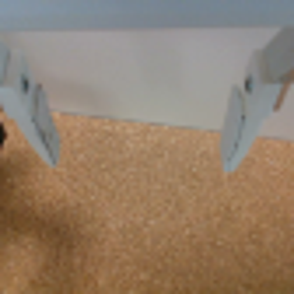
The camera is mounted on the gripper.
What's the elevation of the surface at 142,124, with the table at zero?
approximately 0.0 cm
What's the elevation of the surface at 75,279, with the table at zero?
approximately 0.0 cm
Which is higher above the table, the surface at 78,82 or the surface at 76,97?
the surface at 78,82
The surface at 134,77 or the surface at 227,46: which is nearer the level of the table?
the surface at 134,77
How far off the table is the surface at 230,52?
approximately 10.8 cm
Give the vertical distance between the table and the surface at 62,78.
approximately 4.7 cm
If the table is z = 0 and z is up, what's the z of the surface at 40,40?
approximately 9.3 cm
